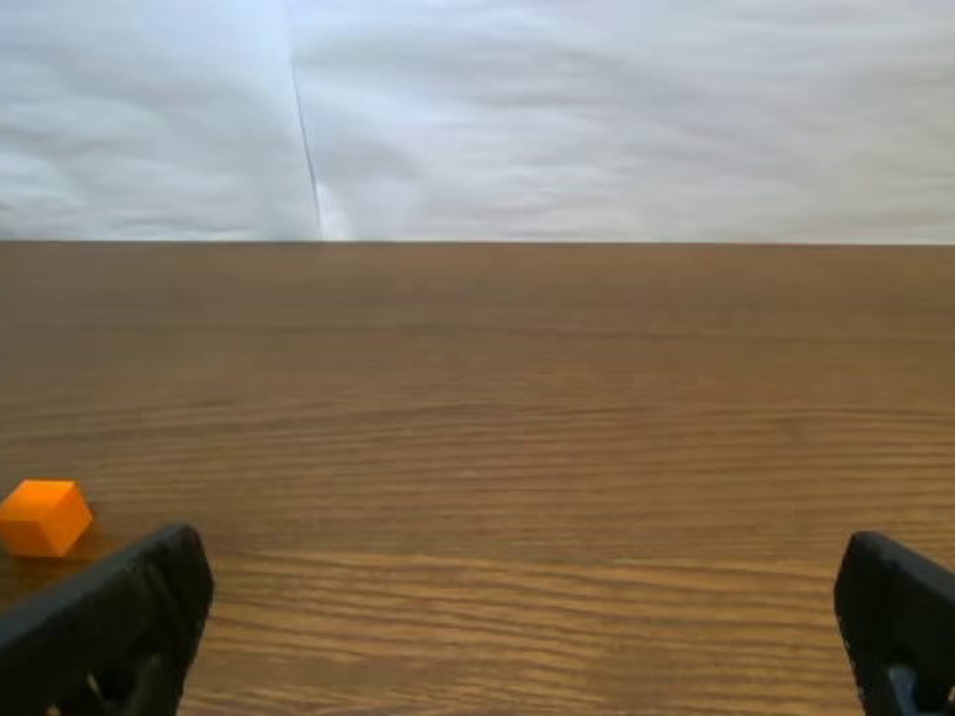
Horizontally, the orange cube near (x=40, y=516) is offset from the gripper to the left.
Projected onto the approach axis, the distance from the fingertips to the orange cube near (x=40, y=516) comes to 15.9 cm.
